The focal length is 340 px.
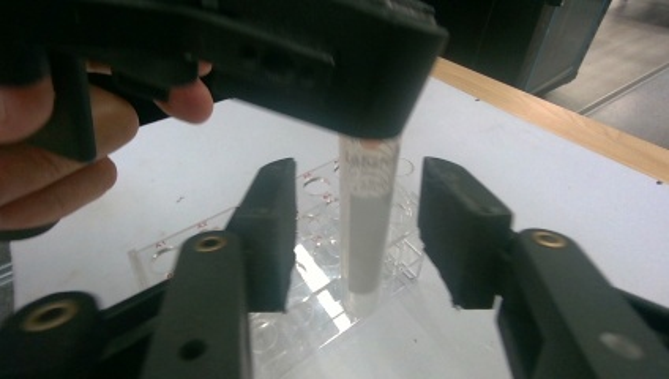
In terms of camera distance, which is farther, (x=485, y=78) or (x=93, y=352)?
(x=485, y=78)

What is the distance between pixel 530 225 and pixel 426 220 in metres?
0.21

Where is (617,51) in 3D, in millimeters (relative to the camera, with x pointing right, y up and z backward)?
(1811, 881, -2177)

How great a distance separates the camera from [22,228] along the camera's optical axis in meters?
0.10

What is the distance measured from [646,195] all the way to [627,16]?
3.35m

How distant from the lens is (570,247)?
0.08 meters

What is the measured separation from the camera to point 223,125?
1.320ft

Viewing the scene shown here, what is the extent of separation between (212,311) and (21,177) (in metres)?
0.06

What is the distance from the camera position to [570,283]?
0.227 ft

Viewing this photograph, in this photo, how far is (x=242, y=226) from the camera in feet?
0.29

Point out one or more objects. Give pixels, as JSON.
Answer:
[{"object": "clear plastic rack", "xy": [316, 277]}]

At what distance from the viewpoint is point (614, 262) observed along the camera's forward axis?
0.25 m

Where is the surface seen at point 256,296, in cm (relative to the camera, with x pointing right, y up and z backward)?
(-2.1, -2.9, -9.2)

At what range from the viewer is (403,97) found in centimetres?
5.4

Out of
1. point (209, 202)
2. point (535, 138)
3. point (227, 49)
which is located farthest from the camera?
point (535, 138)

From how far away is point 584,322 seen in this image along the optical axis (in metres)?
0.06

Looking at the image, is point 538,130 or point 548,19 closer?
point 538,130
